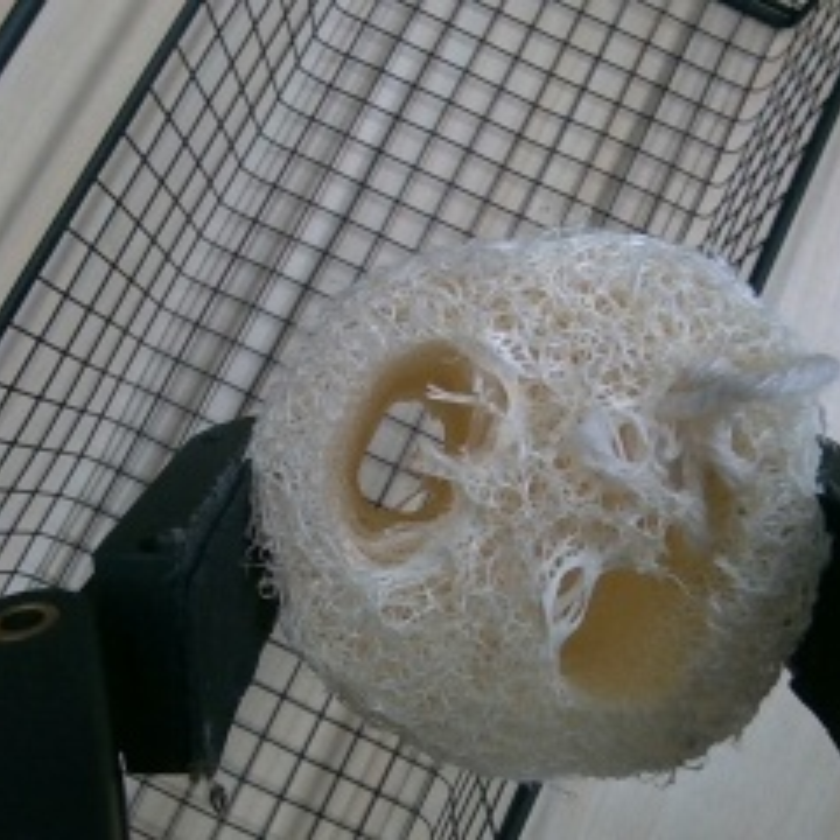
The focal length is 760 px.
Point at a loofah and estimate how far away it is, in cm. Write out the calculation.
Position in the image: (547, 610)
Endpoints: (258, 488), (821, 519)
Apparent size = sqrt((821 - 258)**2 + (519 - 488)**2) = 564 px
Actual size ~ 5.9 cm
Depth = focal length * actual size / apparent size = 760 * 5.9 / 564 = 8.0 cm
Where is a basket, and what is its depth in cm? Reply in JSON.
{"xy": [348, 131], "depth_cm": 25.3}
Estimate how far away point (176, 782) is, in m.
0.225
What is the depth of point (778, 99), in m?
0.248
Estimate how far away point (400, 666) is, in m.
0.079
